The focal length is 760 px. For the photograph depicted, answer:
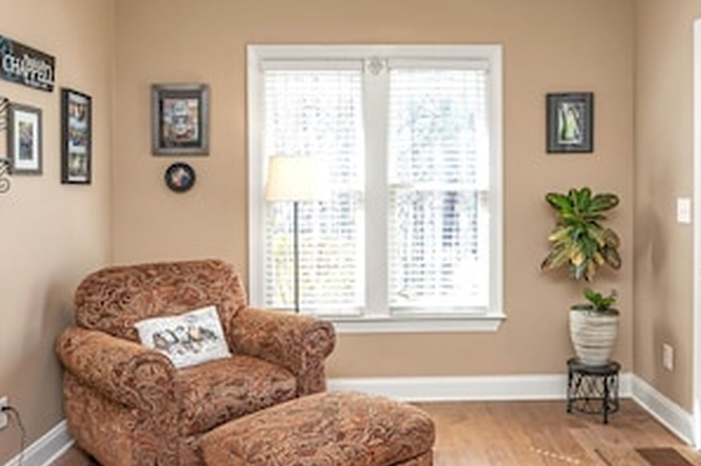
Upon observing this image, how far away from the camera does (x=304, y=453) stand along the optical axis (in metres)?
2.57

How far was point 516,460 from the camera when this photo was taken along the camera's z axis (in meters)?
3.64

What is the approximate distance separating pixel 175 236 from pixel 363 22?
1.75m

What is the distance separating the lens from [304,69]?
474 centimetres

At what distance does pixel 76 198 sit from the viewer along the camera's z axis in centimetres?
421

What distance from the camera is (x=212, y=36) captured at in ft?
15.5

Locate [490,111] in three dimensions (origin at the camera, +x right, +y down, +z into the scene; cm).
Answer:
(89, -75, 468)

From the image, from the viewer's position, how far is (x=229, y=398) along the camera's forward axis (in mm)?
3296

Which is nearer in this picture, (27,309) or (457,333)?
(27,309)

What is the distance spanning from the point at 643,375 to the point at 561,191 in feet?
4.08

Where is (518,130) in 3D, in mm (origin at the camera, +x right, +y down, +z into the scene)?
(1060, -635, 4659)

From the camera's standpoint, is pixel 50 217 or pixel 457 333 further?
pixel 457 333

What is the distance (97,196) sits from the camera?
451 centimetres

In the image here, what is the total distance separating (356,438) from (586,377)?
2.34 meters

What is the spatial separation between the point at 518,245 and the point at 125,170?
96.6 inches

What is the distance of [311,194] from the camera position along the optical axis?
4207 millimetres

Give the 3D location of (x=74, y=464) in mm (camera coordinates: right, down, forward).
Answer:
(-1335, 1137, 3797)

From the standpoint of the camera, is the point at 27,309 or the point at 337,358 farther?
the point at 337,358

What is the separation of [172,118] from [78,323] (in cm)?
151

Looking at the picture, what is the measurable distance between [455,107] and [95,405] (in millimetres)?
2688

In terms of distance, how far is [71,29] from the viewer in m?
4.14
